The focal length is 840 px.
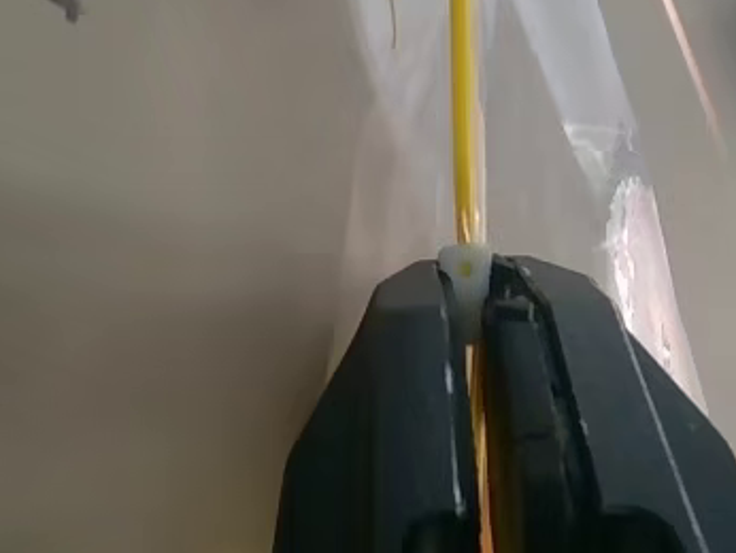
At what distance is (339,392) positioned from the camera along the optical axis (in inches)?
2.84

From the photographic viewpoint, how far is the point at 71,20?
0.145 m

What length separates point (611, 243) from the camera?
9.95 inches

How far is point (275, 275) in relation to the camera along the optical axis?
0.163m

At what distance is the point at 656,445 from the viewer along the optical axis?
0.064 meters

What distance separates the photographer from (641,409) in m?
0.066

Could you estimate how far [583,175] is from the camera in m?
0.251

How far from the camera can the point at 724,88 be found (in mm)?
433

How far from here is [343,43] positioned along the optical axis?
7.77 inches
